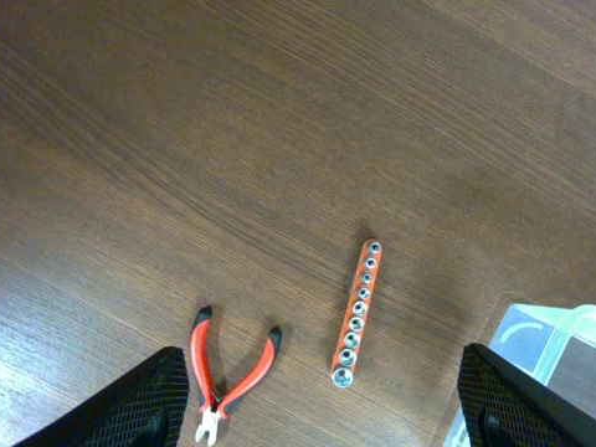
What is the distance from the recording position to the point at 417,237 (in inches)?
13.61

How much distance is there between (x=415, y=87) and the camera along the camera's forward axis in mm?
356

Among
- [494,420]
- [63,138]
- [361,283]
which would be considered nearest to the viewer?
[494,420]

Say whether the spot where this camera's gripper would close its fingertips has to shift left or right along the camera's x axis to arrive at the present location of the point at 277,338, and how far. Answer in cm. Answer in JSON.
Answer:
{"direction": "left", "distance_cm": 2.2}

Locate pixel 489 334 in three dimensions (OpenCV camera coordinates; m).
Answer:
(0.167, 0.097, 0.338)

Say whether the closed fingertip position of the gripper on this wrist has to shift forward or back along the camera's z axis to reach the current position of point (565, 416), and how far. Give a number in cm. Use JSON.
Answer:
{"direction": "back", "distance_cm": 3.7}

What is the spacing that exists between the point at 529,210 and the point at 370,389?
21.1 cm

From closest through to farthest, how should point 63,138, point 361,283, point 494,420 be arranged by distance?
point 494,420
point 361,283
point 63,138

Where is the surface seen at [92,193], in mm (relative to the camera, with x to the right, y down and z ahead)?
(-173, -26, 352)

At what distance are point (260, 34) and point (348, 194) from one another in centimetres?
16.3

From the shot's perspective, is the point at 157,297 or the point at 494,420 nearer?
the point at 494,420

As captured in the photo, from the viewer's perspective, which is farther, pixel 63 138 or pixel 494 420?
pixel 63 138

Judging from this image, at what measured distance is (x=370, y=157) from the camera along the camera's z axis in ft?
1.153

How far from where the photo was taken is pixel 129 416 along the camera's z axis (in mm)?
71

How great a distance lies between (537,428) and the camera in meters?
0.060

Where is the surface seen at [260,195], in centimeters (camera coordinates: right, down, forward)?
(-3.2, -2.4, 35.0)

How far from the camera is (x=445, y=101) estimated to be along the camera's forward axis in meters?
0.355

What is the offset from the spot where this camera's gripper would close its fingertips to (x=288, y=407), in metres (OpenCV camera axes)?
(-0.013, 0.120, 0.242)

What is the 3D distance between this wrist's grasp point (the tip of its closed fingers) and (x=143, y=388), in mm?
39

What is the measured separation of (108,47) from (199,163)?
0.130 metres

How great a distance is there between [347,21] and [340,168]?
0.443ft

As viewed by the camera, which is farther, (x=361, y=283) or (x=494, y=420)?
(x=361, y=283)

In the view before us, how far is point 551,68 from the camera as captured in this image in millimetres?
356

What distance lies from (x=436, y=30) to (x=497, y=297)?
247 mm

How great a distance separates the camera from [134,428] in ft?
0.241

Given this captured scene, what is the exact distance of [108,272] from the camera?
347mm

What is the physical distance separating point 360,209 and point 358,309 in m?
0.086
